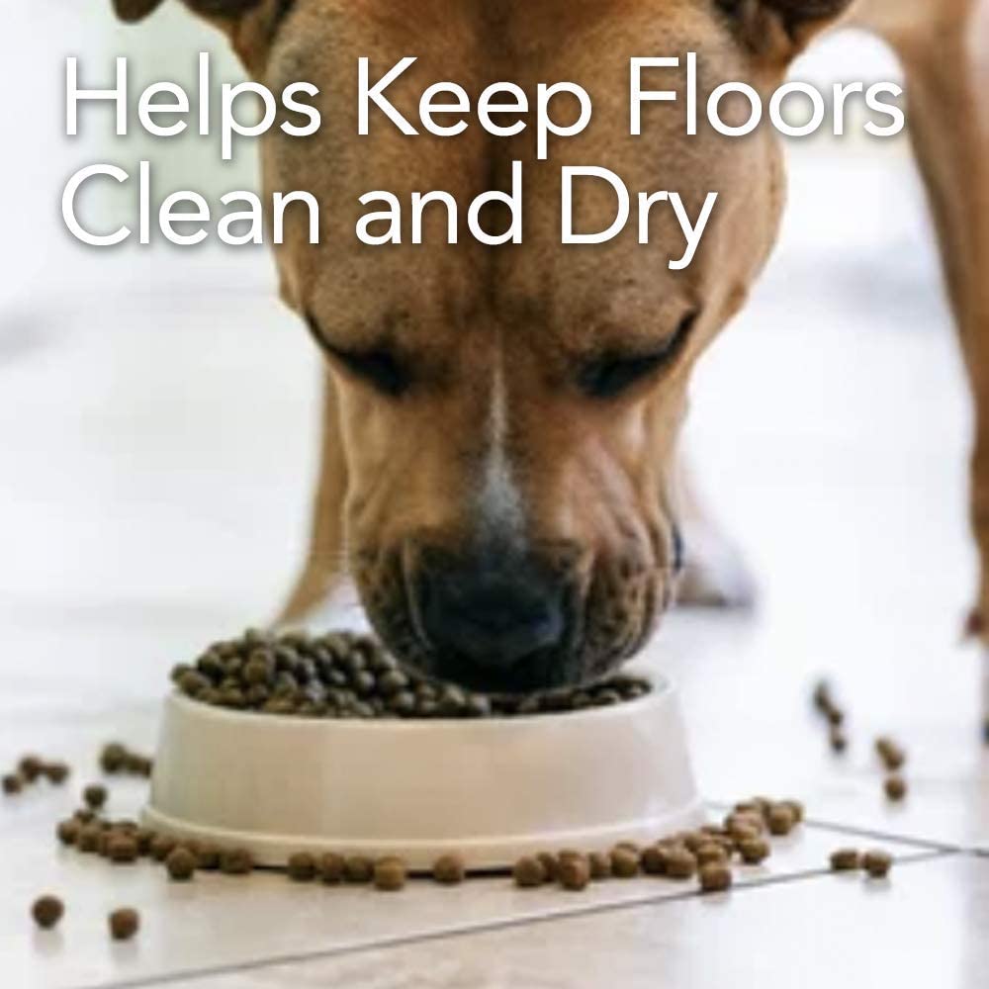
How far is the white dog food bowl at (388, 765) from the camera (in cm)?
121.6
